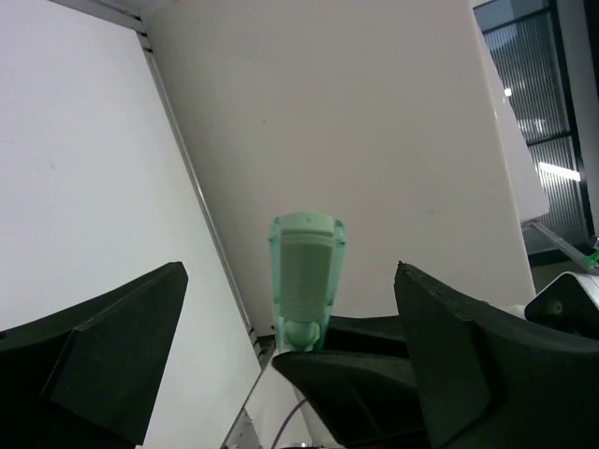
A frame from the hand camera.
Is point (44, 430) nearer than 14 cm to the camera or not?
Yep.
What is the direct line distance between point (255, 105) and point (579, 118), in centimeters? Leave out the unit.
330.3
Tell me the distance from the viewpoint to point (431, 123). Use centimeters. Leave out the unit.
65.9
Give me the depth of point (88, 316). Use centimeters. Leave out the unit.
8.8
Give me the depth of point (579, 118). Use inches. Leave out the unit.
116.5
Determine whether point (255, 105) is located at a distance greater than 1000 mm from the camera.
Nope.
